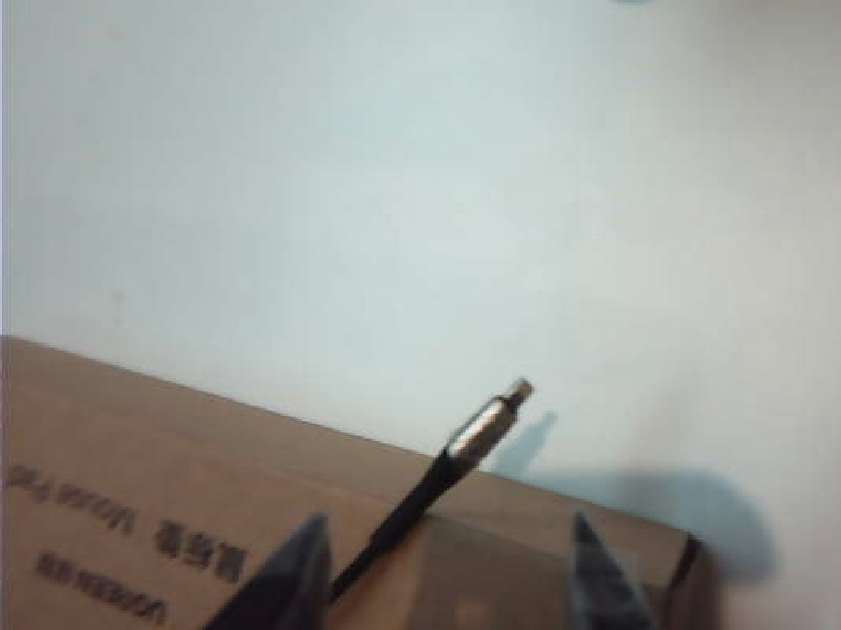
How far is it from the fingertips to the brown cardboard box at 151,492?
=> Approximately 13.6 cm.
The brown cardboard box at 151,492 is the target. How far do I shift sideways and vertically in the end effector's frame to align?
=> Left 9.0 cm / down 7.1 cm.
